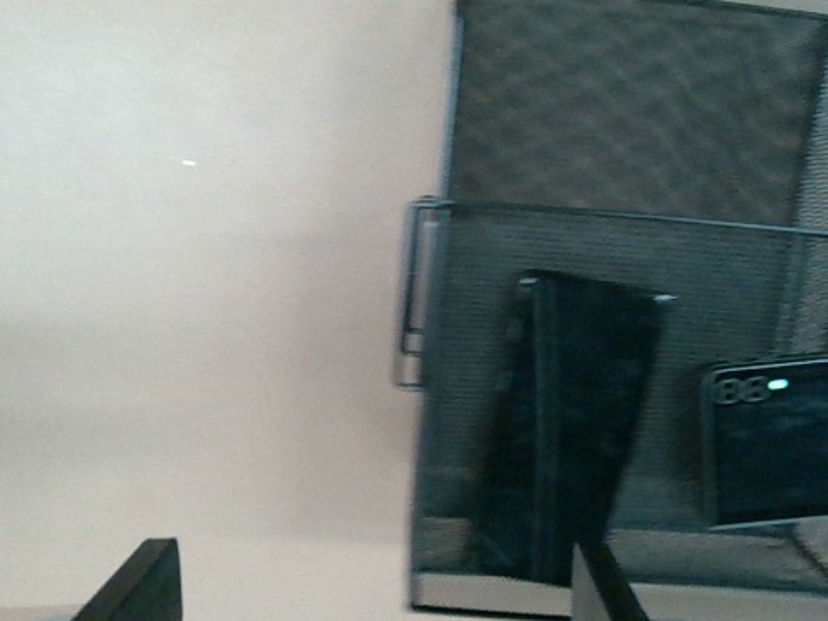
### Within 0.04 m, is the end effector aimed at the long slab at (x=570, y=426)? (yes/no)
No.

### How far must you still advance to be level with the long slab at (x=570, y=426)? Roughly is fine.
Close to 0.16 m.

